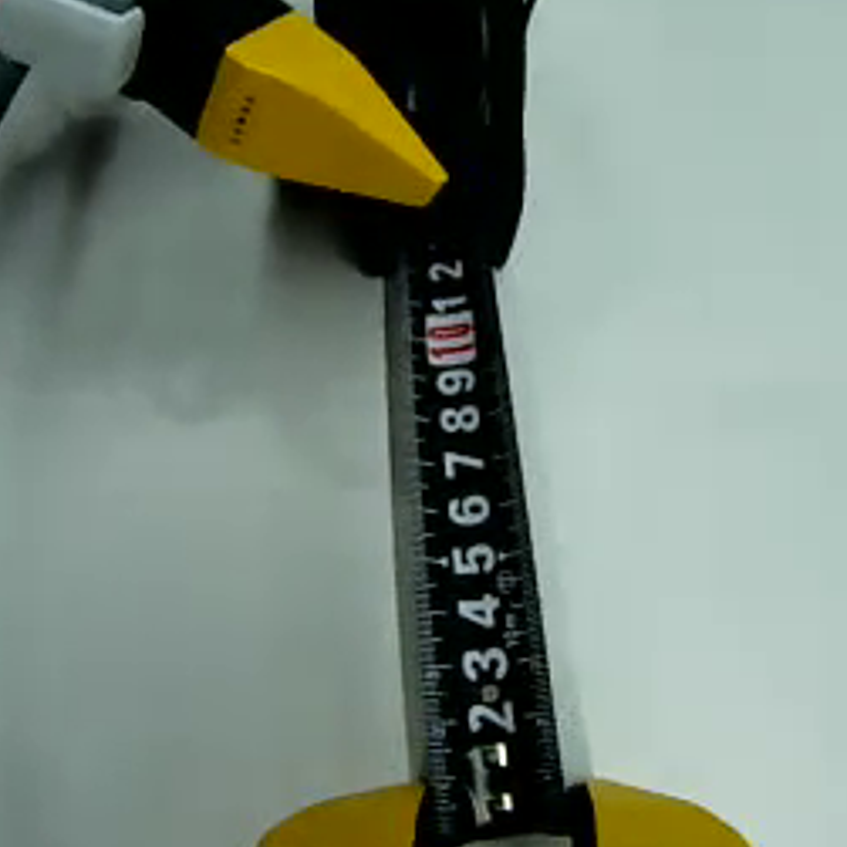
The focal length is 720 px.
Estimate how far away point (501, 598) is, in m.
0.119
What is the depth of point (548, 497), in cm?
15.7
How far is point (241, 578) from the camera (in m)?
0.147
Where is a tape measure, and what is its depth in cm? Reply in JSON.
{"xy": [470, 598], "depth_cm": 11.9}
